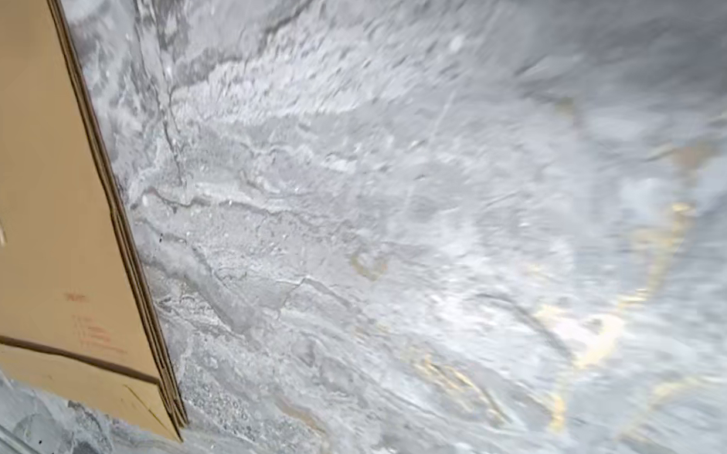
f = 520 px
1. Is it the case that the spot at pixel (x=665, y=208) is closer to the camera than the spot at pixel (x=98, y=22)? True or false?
true
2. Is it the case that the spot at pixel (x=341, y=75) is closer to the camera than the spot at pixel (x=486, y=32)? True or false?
false
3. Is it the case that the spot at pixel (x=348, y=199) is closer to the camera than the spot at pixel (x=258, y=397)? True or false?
true
